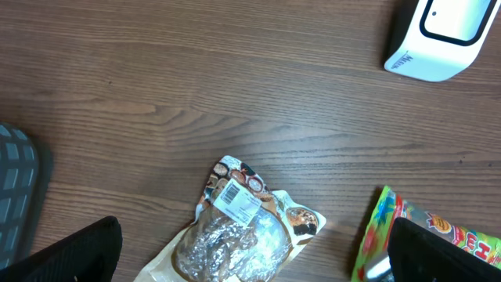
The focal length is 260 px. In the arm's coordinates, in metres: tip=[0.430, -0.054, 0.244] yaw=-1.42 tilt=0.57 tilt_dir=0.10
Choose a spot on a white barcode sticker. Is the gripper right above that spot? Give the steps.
White barcode sticker: pixel (237, 203)
Where the gripper would land: (245, 188)
Error right in the picture ≈ -0.010 m
Error up in the picture ≈ -0.018 m
Picture right, in the arm's axes = (cos(yaw), sin(yaw)) = (cos(-1.42), sin(-1.42)) = (0.150, -0.989)
Picture up, in the arm's axes = (-sin(yaw), cos(yaw)) = (0.989, 0.150)
Move = error right * picture right + error up * picture up = -0.010 * (0.150, -0.989) + (-0.018) * (0.989, 0.150) = (-0.019, 0.007) m
Goal = tip + move = (0.430, -0.054) + (-0.019, 0.007) = (0.411, -0.047) m
Length of the move = sqrt((-0.019)^2 + 0.007^2) = 0.02025 m
Lined up (within 0.02 m)? 0.02025 >= 0.02, so no
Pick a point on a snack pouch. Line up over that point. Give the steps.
Snack pouch: pixel (251, 230)
Where the gripper would land: (245, 188)
Error right in the picture ≈ 0.008 m
Error up in the picture ≈ -0.049 m
Picture right, in the arm's axes = (cos(yaw), sin(yaw)) = (cos(-1.42), sin(-1.42)) = (0.150, -0.989)
Picture up, in the arm's axes = (-sin(yaw), cos(yaw)) = (0.989, 0.150)
Move = error right * picture right + error up * picture up = 0.008 * (0.150, -0.989) + (-0.049) * (0.989, 0.150) = (-0.047, -0.015) m
Goal = tip + move = (0.430, -0.054) + (-0.047, -0.015) = (0.383, -0.069) m
Length of the move = sqrt((-0.047)^2 + (-0.015)^2) = 0.049 m
Already lined up (within 0.02 m)? 0.049 >= 0.02, so no
